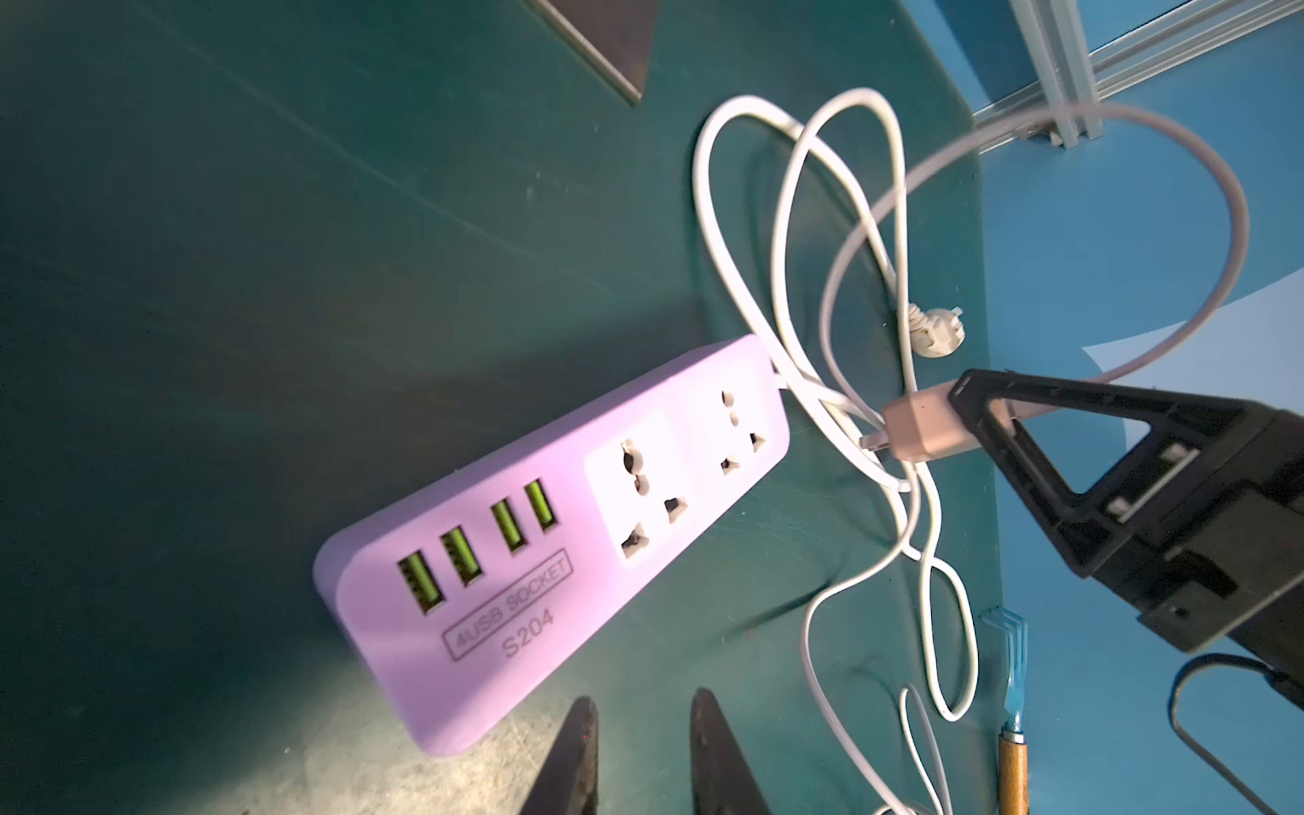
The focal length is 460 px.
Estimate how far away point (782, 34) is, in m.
0.25
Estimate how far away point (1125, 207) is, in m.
0.45
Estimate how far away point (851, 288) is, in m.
0.29
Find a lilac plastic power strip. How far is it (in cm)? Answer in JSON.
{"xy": [566, 536], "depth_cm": 11.7}
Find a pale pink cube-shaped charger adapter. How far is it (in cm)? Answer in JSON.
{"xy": [924, 428], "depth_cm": 21.3}
